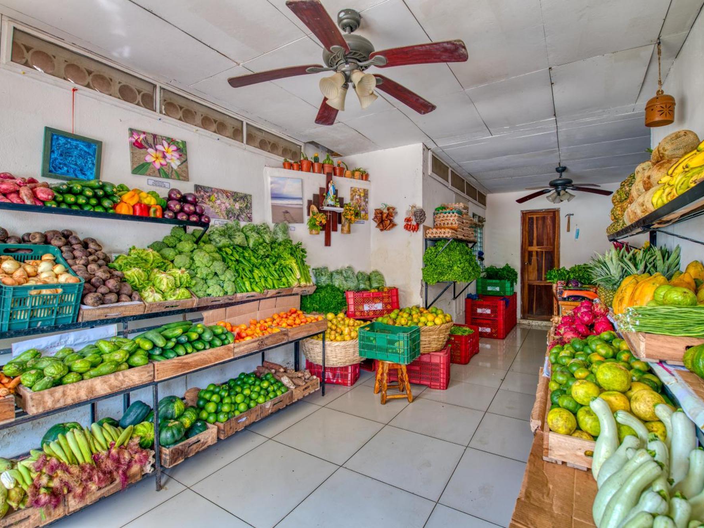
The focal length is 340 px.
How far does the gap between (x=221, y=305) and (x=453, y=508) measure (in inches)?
102

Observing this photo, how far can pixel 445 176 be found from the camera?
6.13 meters

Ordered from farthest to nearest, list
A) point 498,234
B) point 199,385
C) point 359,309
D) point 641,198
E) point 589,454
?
point 498,234, point 359,309, point 199,385, point 641,198, point 589,454

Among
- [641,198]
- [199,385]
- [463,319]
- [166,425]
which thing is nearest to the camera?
[641,198]

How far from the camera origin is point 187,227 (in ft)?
11.8

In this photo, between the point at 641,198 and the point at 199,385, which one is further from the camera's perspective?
the point at 199,385

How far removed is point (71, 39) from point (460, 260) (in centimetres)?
481

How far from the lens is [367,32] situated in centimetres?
262

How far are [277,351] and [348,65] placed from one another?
3.54 meters

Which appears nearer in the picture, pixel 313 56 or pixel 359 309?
pixel 313 56

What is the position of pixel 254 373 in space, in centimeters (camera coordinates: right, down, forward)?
(-107, 121, 377)

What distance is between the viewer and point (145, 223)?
10.7 feet

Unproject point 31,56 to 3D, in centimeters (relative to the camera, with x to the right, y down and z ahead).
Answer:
(-245, -158, 266)

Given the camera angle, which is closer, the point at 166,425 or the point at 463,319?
the point at 166,425

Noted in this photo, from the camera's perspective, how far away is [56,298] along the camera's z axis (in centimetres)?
218

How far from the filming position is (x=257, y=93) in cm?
360

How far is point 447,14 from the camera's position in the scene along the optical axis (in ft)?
7.83

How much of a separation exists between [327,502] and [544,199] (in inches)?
315

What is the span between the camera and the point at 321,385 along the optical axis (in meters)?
4.15

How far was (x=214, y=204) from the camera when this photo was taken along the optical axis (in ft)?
12.9

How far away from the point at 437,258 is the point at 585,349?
2.97 metres

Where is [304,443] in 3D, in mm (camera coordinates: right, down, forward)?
(-412, 1565, 2963)

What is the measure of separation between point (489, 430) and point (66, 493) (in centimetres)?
314
